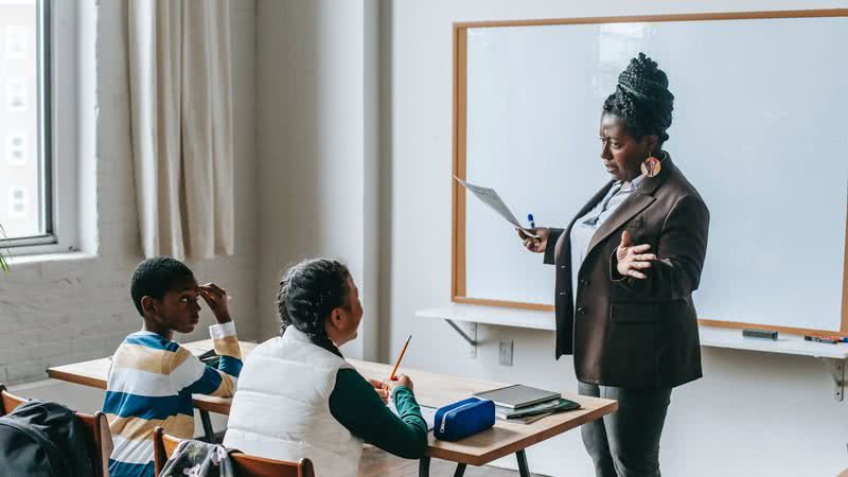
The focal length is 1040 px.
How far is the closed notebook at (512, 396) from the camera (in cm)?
278.1
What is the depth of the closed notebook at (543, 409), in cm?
270.3
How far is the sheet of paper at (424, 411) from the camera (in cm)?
265.8
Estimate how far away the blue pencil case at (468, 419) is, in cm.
248.6
